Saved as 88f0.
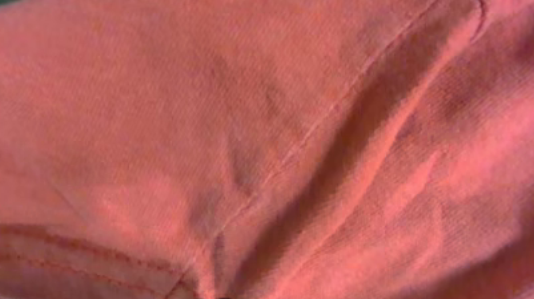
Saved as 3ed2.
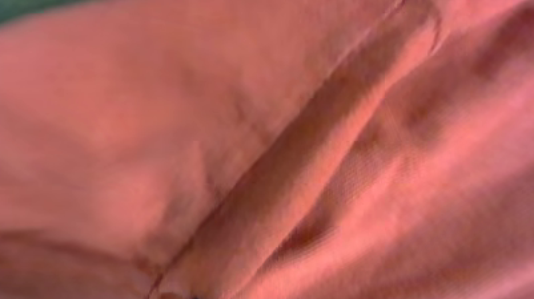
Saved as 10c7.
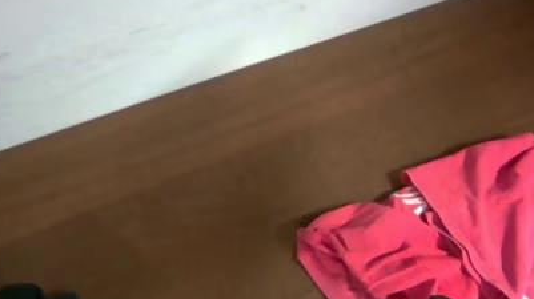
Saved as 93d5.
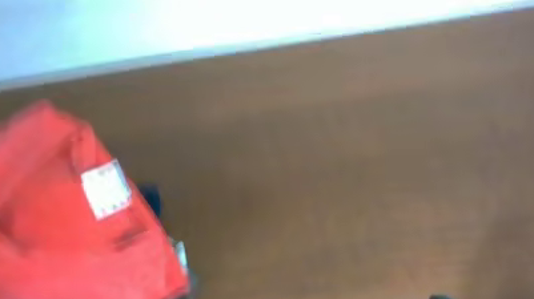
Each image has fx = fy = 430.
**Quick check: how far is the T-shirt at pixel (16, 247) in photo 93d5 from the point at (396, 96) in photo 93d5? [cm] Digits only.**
53.1

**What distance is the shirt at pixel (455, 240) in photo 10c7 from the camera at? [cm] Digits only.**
59.3

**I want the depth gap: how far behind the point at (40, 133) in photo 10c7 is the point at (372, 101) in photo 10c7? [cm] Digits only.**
11.9

